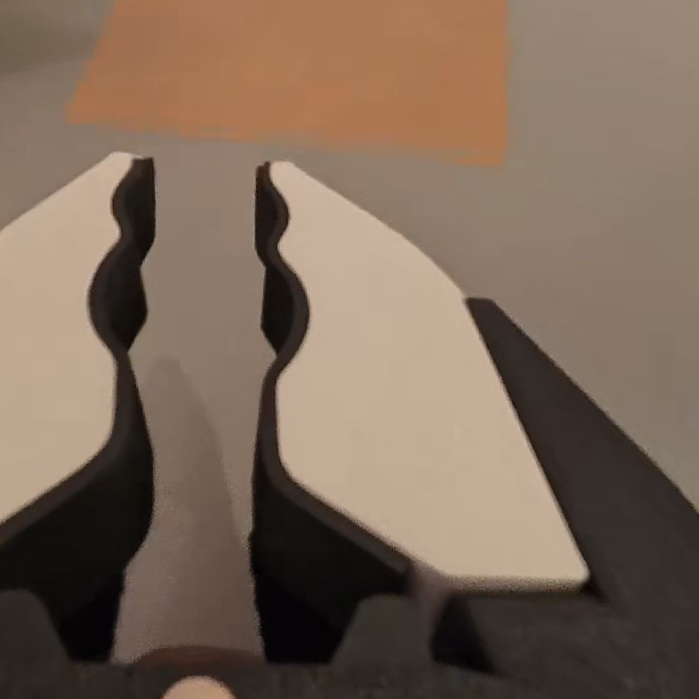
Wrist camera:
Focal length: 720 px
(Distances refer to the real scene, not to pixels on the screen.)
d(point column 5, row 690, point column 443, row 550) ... 3.8 centimetres.
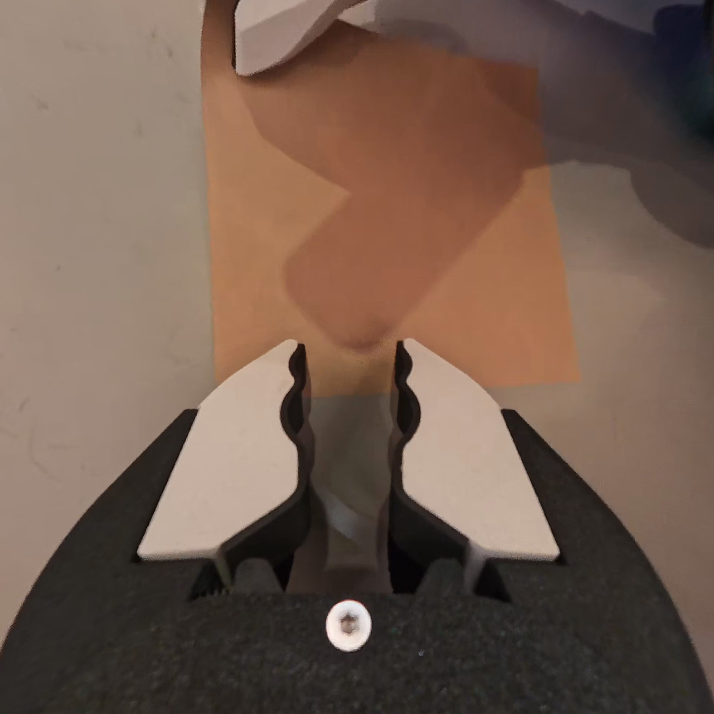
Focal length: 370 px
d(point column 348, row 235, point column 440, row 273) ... 4.3 centimetres.
